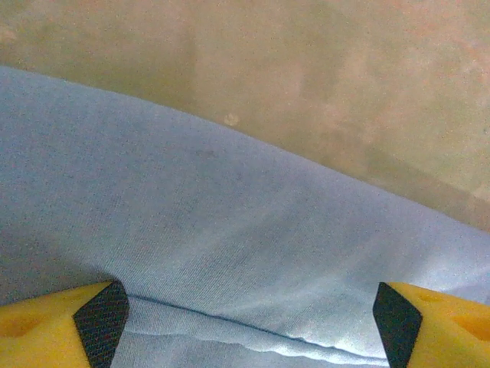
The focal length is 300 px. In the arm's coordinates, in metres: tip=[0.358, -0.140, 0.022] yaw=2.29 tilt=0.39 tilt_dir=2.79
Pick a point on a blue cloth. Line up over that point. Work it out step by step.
Blue cloth: pixel (250, 253)
Where the gripper would land: (243, 268)
Offset right in the image ≈ 0.003 m
Offset up in the image ≈ 0.005 m
Image right, in the arm's axes = (cos(yaw), sin(yaw)) = (cos(2.29), sin(2.29)) = (-0.659, 0.752)
Image up, in the arm's axes = (-sin(yaw), cos(yaw)) = (-0.752, -0.659)
Move = offset right · image right + offset up · image up = 0.003 · (-0.659, 0.752) + 0.005 · (-0.752, -0.659) = (-0.006, -0.001) m
New position = tip + move = (0.358, -0.140) + (-0.006, -0.001) = (0.352, -0.141) m
Length of the move = √((-0.006)² + (-0.001)²) = 0.006 m
Lined up before the move (within 0.02 m)? 0.006 < 0.02, so yes
